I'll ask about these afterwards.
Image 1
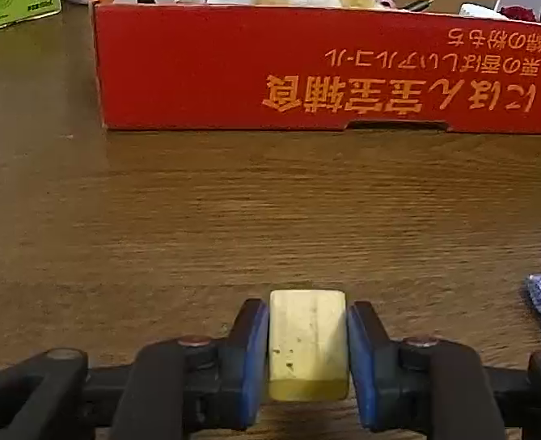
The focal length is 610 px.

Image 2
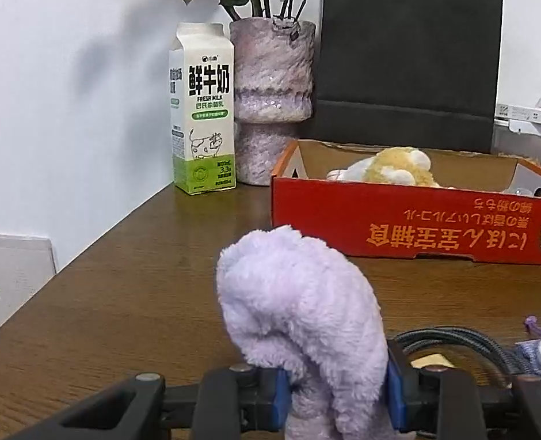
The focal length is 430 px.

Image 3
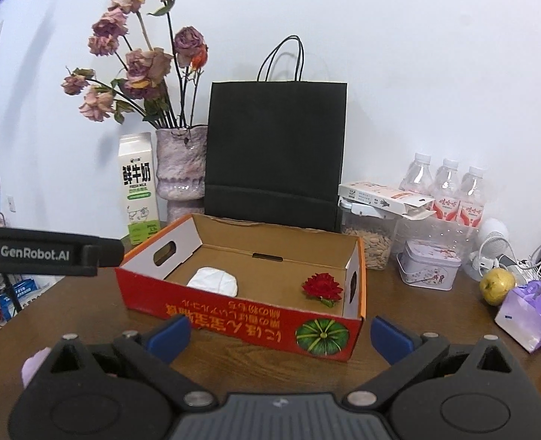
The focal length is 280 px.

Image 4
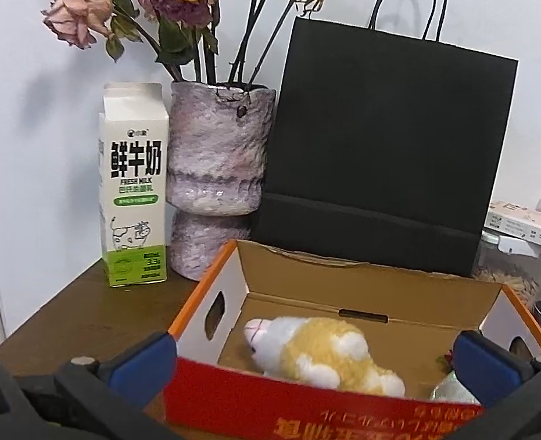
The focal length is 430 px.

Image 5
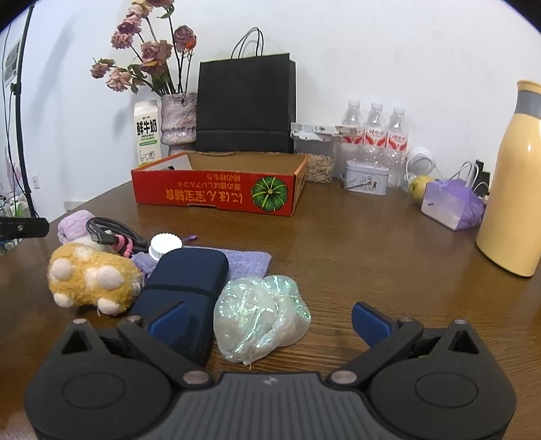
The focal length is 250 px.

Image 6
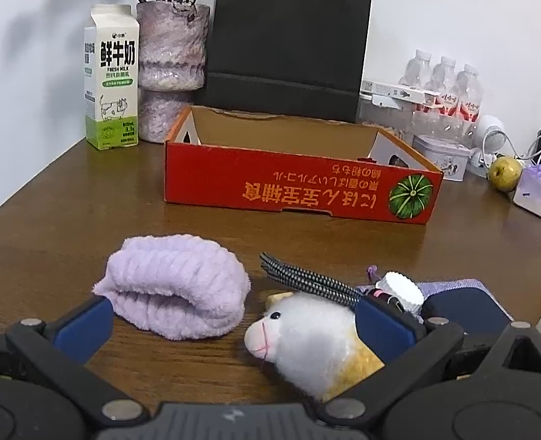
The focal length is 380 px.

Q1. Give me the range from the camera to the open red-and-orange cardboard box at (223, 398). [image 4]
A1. about 281 mm

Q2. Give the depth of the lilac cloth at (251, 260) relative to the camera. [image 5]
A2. about 271 mm

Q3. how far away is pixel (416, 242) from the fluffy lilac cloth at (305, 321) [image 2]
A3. about 281 mm

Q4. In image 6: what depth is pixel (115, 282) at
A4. about 223 mm

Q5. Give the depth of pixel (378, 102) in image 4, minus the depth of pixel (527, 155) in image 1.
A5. 126 mm

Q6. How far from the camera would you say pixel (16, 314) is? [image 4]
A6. about 768 mm

